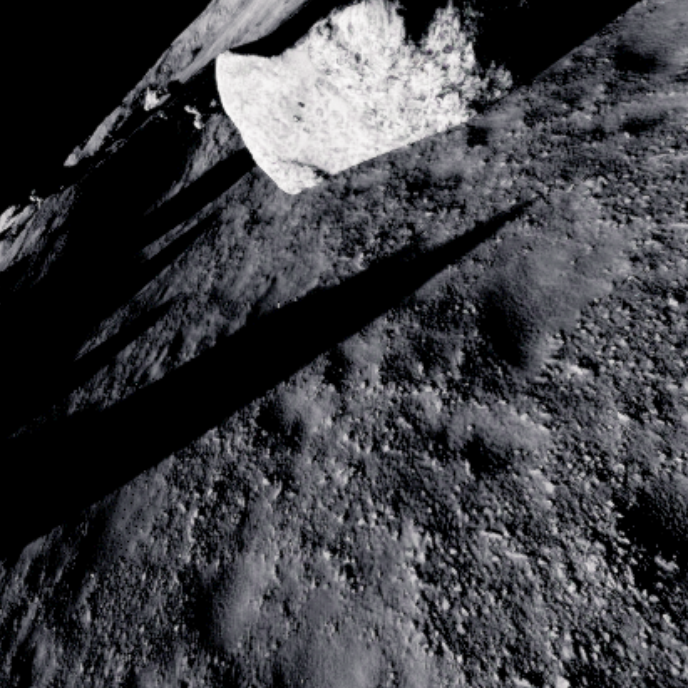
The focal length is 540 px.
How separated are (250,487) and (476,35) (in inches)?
260

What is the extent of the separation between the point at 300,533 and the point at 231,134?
1520 cm

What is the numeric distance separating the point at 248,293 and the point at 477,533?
6.01 m

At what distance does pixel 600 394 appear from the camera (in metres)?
4.30

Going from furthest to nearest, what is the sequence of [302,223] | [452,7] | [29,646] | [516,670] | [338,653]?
[302,223] > [452,7] > [29,646] > [338,653] > [516,670]

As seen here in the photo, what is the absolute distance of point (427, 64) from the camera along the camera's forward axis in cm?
786

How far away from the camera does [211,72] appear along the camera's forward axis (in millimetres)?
24330

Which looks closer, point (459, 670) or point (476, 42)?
point (459, 670)

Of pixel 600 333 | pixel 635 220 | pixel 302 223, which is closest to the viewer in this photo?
pixel 600 333

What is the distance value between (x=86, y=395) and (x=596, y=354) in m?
9.03

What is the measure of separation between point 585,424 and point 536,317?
128 centimetres

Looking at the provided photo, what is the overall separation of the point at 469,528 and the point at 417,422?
120cm

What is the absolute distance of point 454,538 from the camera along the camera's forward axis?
164 inches

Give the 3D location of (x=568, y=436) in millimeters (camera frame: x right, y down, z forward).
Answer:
(1670, 709, 4219)

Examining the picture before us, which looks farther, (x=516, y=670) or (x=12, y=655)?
(x=12, y=655)

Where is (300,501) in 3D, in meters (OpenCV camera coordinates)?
(-0.46, 1.59, 5.29)

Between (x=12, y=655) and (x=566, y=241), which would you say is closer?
(x=566, y=241)

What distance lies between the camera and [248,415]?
6716 mm

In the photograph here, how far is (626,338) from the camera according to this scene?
177 inches

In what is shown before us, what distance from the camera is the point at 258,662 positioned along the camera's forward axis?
4369 mm

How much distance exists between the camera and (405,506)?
4591 mm

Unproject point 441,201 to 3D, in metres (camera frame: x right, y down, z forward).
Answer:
(1.25, -1.88, 7.41)

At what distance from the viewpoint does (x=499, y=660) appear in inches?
137
